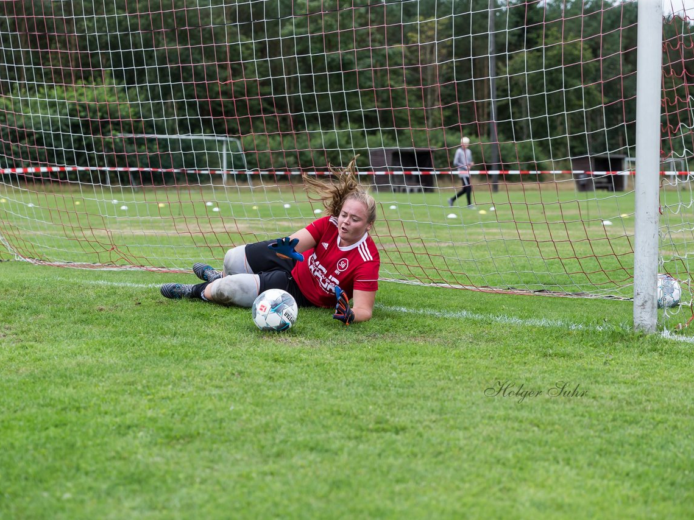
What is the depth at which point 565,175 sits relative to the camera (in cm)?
5810

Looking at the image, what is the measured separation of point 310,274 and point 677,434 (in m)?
4.68

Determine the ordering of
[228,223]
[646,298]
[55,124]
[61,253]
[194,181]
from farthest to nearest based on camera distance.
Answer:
[194,181], [55,124], [228,223], [61,253], [646,298]

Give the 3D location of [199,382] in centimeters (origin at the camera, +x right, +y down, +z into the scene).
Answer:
(-68, 56, 673)

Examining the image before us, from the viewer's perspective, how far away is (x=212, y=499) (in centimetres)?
453

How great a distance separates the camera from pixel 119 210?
91.5 ft

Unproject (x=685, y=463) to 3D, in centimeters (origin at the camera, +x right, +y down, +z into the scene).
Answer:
(120, 72, 519)

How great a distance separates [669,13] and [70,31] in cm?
3377

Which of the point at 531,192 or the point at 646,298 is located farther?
the point at 531,192

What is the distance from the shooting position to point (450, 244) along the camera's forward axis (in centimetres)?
1930

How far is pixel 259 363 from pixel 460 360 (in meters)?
1.08

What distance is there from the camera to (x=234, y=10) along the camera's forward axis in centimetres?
5620

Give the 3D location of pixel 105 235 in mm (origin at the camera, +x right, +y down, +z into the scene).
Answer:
(-3403, -339, 20531)

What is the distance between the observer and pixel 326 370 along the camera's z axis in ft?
23.7

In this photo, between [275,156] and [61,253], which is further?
[275,156]

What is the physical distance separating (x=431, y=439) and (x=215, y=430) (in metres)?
0.82

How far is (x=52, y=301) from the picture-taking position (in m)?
10.3

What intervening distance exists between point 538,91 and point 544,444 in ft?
215

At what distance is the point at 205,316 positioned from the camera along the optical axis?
9.60 meters

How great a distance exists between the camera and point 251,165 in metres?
50.7

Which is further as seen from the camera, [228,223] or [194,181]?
[194,181]

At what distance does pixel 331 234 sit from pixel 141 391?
3771 mm

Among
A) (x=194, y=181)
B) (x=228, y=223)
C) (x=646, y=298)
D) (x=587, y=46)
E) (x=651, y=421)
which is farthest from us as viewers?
(x=587, y=46)
